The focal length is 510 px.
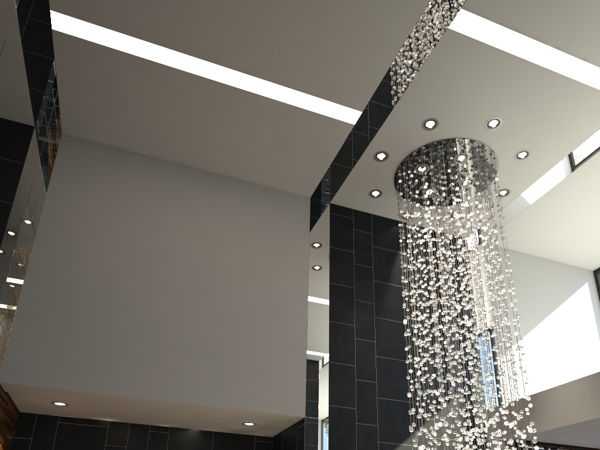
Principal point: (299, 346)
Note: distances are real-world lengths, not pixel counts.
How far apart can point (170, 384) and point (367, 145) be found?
3.68 meters

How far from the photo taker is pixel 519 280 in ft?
26.2

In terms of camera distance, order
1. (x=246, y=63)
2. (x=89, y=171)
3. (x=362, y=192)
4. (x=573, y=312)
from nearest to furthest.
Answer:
(x=246, y=63)
(x=89, y=171)
(x=362, y=192)
(x=573, y=312)

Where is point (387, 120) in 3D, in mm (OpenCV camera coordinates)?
(995, -2578, 5779)

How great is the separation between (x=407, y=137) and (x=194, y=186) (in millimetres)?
2707

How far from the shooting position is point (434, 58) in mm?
5034

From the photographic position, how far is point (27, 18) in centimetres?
476

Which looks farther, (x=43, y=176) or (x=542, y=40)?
(x=43, y=176)

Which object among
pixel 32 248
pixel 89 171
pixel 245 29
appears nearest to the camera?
pixel 245 29

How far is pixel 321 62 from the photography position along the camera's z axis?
510 centimetres

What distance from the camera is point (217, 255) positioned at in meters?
6.26

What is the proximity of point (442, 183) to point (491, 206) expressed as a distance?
827mm

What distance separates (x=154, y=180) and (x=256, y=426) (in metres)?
3.36

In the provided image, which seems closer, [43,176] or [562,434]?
[43,176]

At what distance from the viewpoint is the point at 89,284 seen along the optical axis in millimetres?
5580

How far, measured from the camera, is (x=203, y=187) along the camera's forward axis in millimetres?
6527

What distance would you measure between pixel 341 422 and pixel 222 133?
373cm

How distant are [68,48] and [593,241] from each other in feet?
24.9

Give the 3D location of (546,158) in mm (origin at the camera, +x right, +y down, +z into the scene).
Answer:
(3055, -2329, 6264)

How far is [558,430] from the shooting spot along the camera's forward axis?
625 centimetres

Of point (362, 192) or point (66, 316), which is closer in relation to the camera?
point (66, 316)

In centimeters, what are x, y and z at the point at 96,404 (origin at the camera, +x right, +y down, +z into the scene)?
(-227, 64, 562)

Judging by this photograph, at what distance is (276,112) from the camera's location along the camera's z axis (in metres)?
5.70
